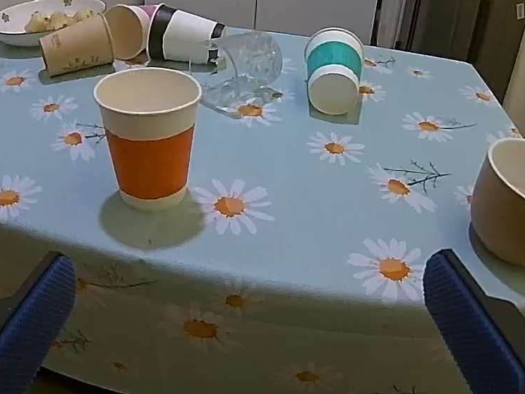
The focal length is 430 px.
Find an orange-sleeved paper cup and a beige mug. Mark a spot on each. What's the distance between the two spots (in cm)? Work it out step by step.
Orange-sleeved paper cup: pixel (132, 118), depth ≈ 27.1 cm
Beige mug: pixel (508, 217), depth ≈ 26.3 cm
Offset across the image ≈ 26.7 cm
Depth offset = 27.1 - 26.3 = 0.8 cm
Distance = √(offset across the image² + depth offset²) = √(26.7² + 0.8²) = 26.7 cm
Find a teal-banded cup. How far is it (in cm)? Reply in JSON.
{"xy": [332, 51], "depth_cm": 47.1}
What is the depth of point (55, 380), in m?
0.575
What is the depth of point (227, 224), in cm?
31.8
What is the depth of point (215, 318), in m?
0.294
